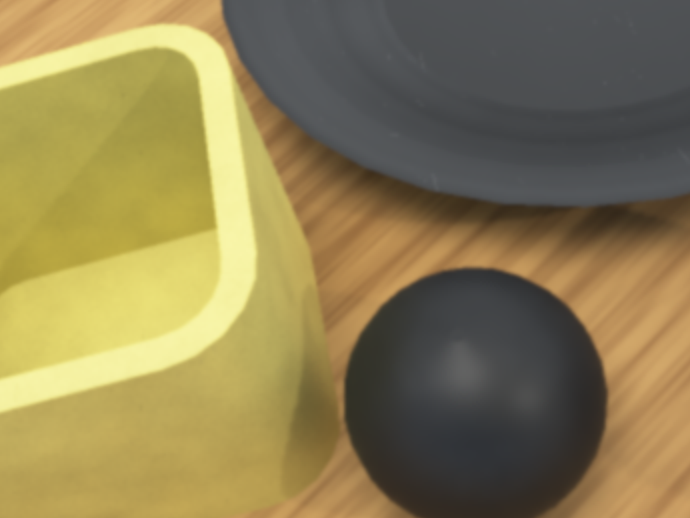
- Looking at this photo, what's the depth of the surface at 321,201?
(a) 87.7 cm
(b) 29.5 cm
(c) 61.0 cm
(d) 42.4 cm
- b
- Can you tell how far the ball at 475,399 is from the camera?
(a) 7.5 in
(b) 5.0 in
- a
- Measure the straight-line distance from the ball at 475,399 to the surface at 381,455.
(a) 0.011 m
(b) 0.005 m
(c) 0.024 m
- c
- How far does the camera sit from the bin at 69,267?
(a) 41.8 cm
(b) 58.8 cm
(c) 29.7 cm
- c
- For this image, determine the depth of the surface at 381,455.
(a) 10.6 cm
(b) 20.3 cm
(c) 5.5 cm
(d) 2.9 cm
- b
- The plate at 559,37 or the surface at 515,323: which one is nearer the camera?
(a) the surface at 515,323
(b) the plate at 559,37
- a
